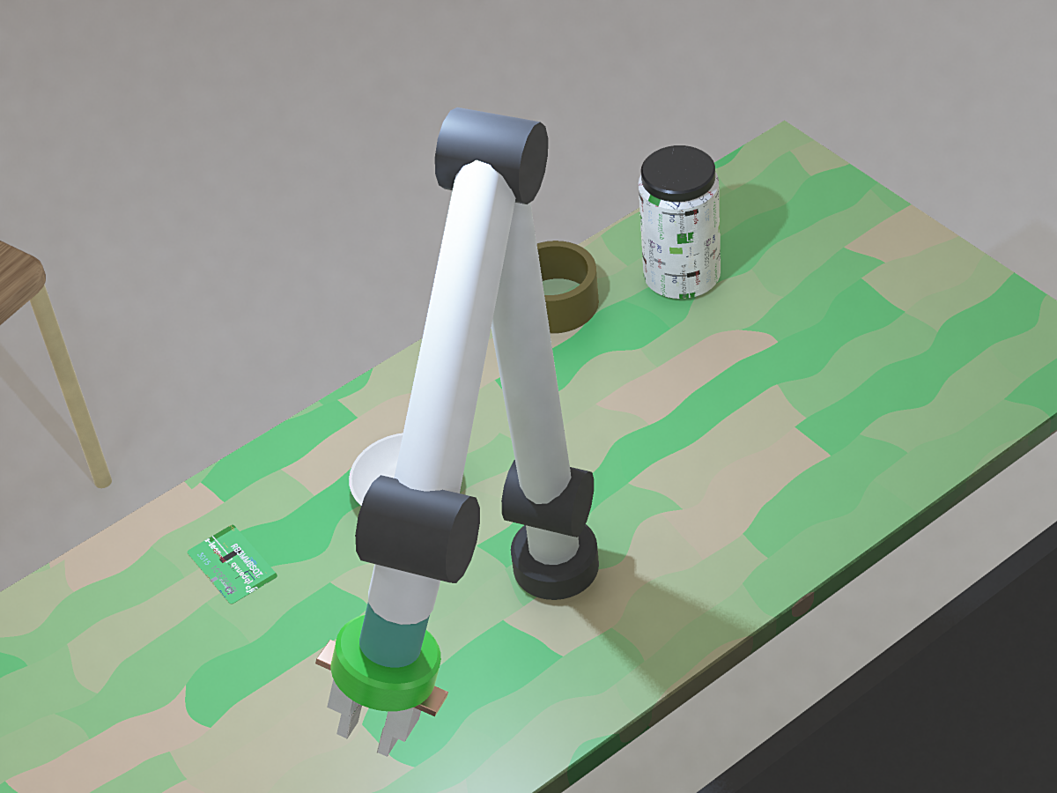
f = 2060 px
[INFO] the jar at (680, 221) or the point at (550, 487) farther away: the jar at (680, 221)
[INFO] the point at (928, 142) or the card at (232, 564) farther away: the point at (928, 142)
[INFO] the point at (566, 201) or the point at (483, 429) farther away: the point at (566, 201)
[INFO] the point at (550, 234) or the point at (570, 265) farther away: the point at (550, 234)
[INFO] the point at (330, 508) camera distance: 204 cm
[INFO] distance the jar at (680, 221) to the point at (550, 234): 150 cm
[INFO] d(the point at (928, 142), the card at (232, 564)): 206 cm
